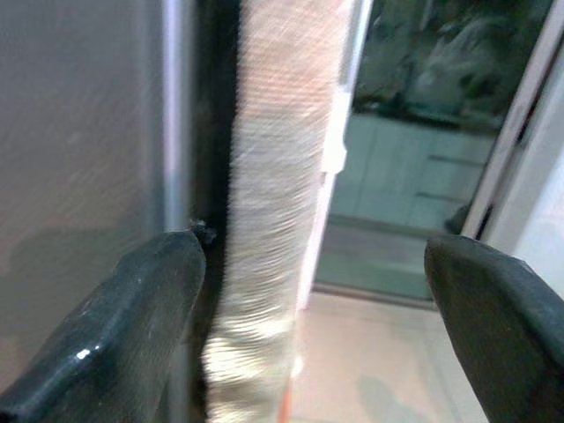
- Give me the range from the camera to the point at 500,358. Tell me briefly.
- Roughly 6.9 cm from the viewpoint.
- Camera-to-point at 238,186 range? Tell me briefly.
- That's 10.7 cm.
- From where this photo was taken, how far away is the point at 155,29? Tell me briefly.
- Roughly 9.2 cm from the viewpoint.
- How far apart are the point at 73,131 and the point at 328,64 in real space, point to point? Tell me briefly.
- Just about 7.5 cm.
